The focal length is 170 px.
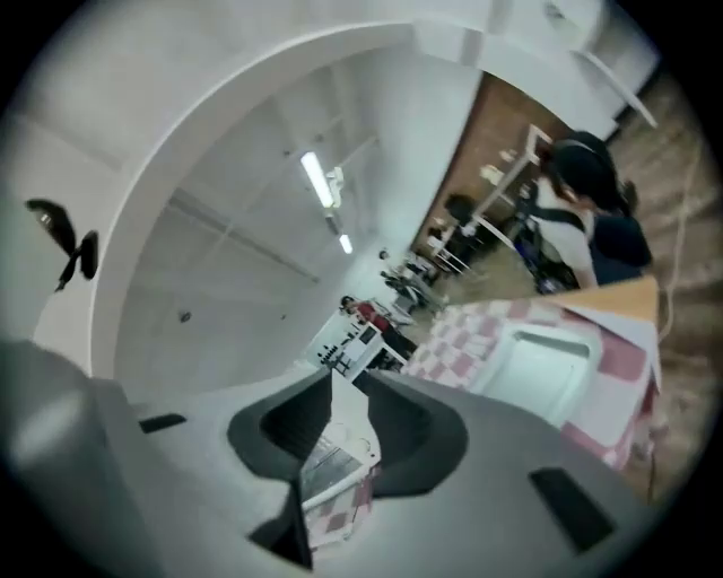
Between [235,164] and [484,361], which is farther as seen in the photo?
[235,164]

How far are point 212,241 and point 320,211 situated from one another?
2.499 m

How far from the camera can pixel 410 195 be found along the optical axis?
343.3cm

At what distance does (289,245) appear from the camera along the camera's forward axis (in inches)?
152.62

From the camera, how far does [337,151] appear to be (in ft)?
8.855

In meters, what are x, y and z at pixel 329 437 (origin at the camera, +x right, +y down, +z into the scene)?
(-0.060, 0.376, 0.354)

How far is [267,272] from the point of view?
3.884 metres

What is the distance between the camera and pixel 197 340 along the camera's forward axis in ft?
9.862

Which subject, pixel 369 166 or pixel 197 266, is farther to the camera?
pixel 369 166

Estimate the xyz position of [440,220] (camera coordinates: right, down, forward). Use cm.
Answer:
(193.8, -155.8, 340.3)

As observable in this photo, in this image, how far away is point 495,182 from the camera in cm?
146.7

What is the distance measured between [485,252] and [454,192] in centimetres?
125.7

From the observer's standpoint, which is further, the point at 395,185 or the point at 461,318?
the point at 395,185

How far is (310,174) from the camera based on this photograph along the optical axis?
7.177ft

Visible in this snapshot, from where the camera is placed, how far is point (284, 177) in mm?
2466

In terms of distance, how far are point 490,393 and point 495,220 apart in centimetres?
339.5

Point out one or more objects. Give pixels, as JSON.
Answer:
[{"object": "tray", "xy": [542, 362]}]

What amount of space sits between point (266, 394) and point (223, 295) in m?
4.039
